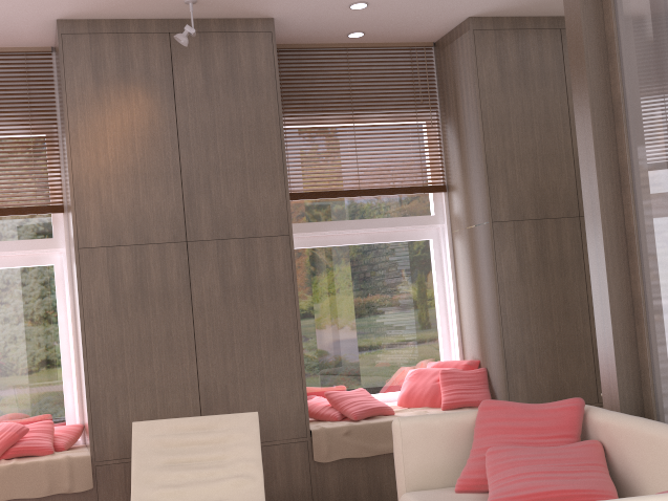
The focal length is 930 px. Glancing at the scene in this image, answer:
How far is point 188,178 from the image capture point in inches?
232

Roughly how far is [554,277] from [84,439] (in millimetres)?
3430

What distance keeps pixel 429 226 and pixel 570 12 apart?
2748 millimetres

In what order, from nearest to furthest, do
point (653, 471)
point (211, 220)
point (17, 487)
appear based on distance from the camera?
point (653, 471)
point (17, 487)
point (211, 220)

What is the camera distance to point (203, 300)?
5.86 meters

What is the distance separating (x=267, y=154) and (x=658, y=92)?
2.74m

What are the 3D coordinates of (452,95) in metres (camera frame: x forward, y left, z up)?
(6.94, -0.86, 1.13)

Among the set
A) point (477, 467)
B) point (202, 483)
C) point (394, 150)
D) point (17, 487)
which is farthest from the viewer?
point (394, 150)

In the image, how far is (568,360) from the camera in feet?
21.7

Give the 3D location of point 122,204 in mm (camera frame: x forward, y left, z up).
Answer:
(5756, 1327, 287)

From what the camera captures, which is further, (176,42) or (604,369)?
(176,42)

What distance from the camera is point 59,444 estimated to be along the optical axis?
18.8ft

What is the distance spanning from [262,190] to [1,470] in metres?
2.38

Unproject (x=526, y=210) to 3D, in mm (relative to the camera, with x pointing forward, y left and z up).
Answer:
(6627, -1337, 278)

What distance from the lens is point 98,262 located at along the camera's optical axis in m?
5.67

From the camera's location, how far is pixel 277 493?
589cm

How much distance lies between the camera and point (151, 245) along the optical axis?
579 cm

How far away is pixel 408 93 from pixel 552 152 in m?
1.15

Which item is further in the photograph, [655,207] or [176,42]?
[176,42]

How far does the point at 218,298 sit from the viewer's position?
19.3 ft

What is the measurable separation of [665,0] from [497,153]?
9.02 ft

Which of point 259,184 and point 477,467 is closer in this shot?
point 477,467

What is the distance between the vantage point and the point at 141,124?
19.2 feet
